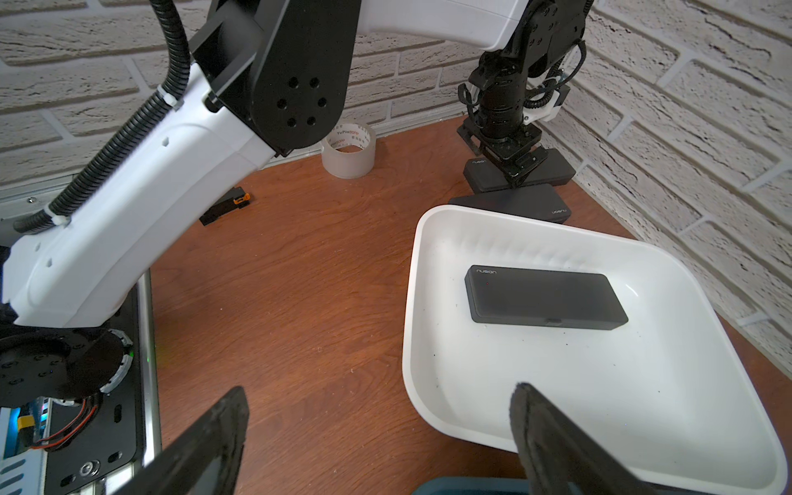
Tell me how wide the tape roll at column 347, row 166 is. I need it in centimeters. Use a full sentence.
The real width of the tape roll at column 347, row 166 is roughly 8.8 cm.
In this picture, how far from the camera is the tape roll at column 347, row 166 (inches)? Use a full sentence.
The camera is separated from the tape roll at column 347, row 166 by 18.6 in.
